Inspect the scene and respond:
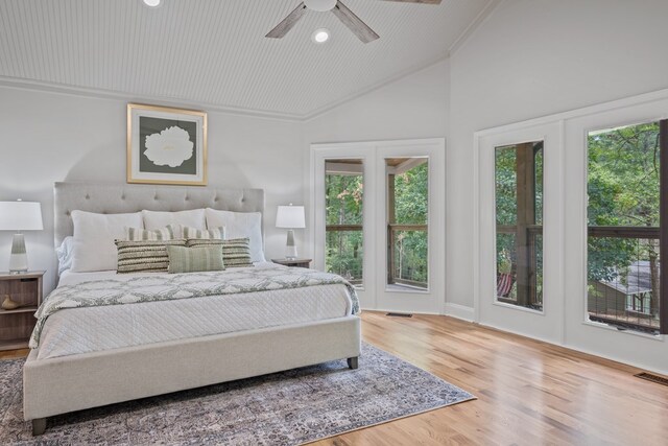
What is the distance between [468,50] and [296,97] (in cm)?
198

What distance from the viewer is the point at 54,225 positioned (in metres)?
4.07

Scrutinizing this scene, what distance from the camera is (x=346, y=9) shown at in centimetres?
291

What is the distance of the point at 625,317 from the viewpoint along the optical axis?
3324 mm

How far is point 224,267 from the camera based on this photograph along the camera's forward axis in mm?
3668

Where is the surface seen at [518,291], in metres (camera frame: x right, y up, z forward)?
(1.80, -0.67, 4.17)

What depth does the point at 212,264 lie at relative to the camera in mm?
3549

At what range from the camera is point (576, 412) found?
95.0 inches

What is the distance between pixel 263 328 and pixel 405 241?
2703 millimetres

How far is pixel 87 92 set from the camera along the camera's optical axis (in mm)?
4250

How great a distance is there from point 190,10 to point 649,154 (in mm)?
3756

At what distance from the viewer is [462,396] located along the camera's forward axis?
8.61 ft

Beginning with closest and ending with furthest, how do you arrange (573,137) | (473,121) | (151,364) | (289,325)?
(151,364)
(289,325)
(573,137)
(473,121)

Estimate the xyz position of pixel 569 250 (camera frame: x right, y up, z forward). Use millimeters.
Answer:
(2050, -236, 3711)

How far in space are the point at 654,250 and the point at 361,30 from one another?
2717 millimetres

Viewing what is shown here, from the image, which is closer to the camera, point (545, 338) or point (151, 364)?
point (151, 364)

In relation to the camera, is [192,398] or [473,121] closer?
[192,398]

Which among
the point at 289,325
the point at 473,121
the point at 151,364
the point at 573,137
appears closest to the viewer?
the point at 151,364

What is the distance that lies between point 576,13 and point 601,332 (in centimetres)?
269

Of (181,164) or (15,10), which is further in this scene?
(181,164)

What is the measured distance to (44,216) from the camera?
409 cm

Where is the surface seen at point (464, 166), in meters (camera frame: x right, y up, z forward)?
(1.45, 0.62, 4.72)

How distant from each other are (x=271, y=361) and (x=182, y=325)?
2.11 feet
